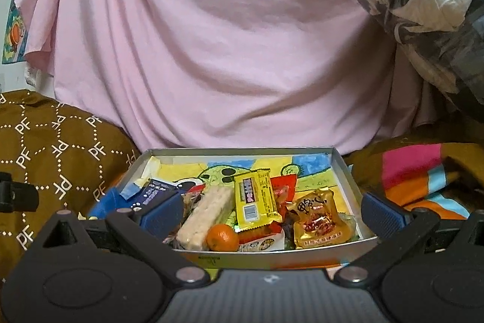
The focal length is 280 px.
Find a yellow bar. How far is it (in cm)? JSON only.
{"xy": [256, 198], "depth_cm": 35.0}
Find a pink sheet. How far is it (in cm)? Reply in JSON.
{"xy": [211, 15], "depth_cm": 52.6}
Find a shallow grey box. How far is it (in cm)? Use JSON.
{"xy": [343, 183], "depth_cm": 42.2}
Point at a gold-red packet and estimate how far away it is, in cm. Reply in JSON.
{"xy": [318, 217], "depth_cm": 31.0}
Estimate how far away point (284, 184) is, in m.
0.39
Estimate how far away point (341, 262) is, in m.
0.28
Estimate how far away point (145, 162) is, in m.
0.47
